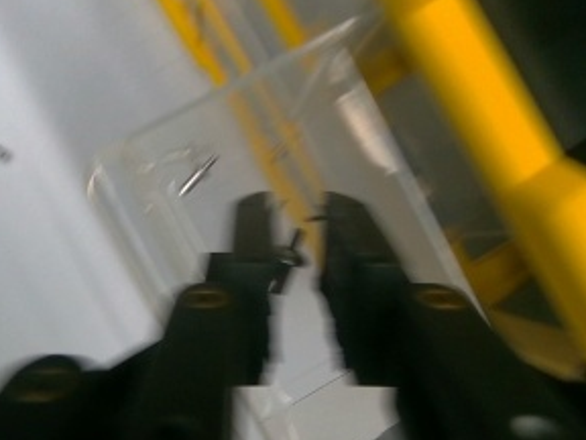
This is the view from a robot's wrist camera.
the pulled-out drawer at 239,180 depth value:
410 mm
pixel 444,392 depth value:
58 mm
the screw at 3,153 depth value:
372 mm
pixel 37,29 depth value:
381 mm
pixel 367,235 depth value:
94 mm
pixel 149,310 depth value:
393 mm
